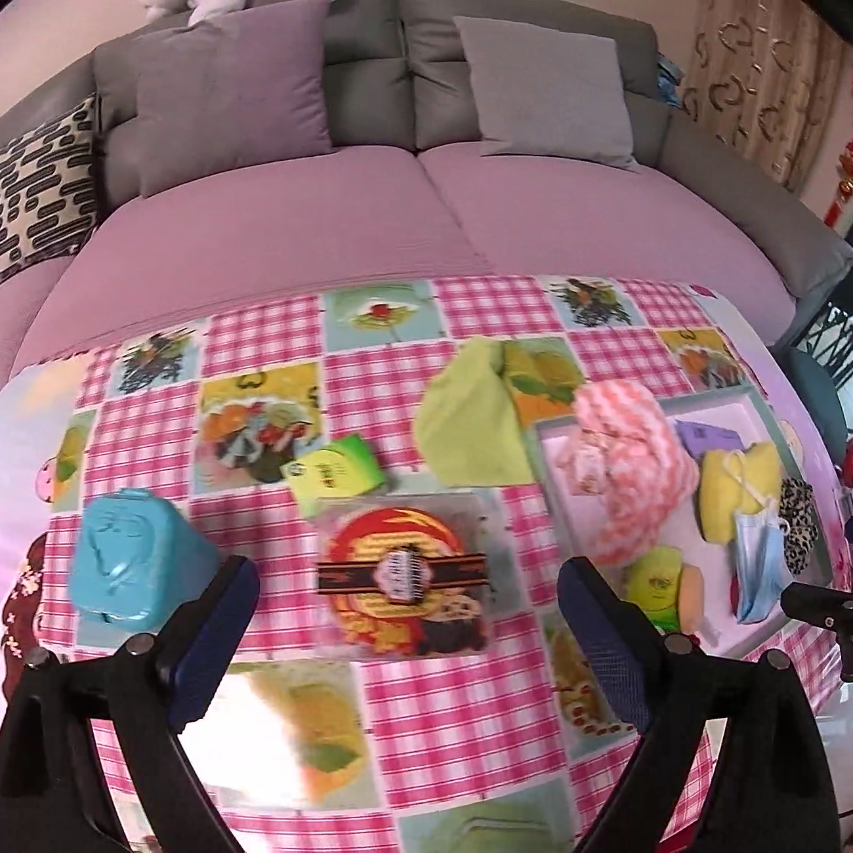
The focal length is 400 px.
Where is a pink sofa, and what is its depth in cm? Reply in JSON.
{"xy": [341, 217], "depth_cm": 51.5}
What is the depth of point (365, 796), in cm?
19.2
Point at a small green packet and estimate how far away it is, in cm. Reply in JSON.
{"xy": [336, 466], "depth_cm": 28.4}
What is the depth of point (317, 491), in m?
0.28
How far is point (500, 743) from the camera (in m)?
0.21
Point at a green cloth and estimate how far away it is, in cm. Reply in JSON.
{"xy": [466, 420], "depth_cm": 31.5}
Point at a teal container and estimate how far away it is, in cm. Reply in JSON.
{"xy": [132, 563], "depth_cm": 18.0}
